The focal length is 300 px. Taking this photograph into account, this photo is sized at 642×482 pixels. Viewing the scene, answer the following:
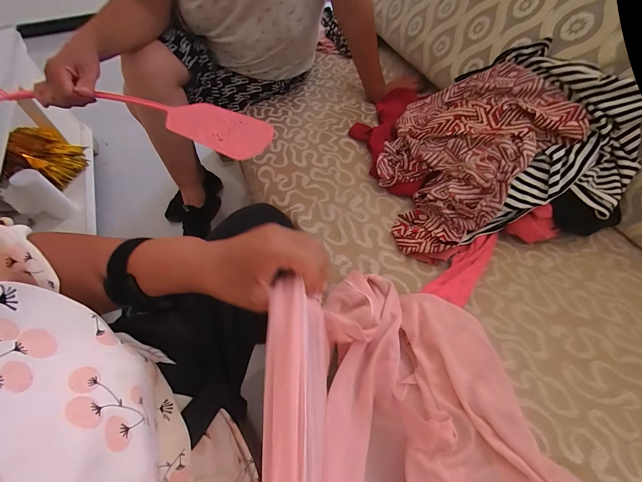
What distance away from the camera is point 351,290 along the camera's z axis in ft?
1.397

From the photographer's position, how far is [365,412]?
0.367m

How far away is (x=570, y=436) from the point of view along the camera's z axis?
34.9cm

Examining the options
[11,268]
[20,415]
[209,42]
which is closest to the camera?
[20,415]

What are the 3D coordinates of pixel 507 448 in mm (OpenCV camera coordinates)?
(209, 232, 333)

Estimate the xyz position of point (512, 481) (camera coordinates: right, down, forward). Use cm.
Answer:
(20.6, 25.8, 32.0)

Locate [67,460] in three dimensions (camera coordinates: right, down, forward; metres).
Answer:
(-0.151, 0.131, 0.177)

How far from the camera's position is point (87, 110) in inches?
47.25

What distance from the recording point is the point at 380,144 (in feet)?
2.119

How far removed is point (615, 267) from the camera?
491 mm

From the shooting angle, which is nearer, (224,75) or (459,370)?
(459,370)

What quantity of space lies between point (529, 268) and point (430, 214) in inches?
7.05

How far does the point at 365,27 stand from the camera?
68.1 centimetres

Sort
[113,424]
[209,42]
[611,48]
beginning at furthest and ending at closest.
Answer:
[209,42] → [611,48] → [113,424]

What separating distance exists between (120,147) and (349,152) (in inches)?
47.32

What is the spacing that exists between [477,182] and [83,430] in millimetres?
548

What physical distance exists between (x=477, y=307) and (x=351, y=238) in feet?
0.742

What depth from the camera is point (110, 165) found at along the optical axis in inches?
55.90

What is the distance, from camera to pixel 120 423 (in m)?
0.210

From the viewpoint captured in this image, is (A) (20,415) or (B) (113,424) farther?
(B) (113,424)

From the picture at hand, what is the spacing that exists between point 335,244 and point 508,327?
11.36 inches

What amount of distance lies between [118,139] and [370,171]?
1.248m
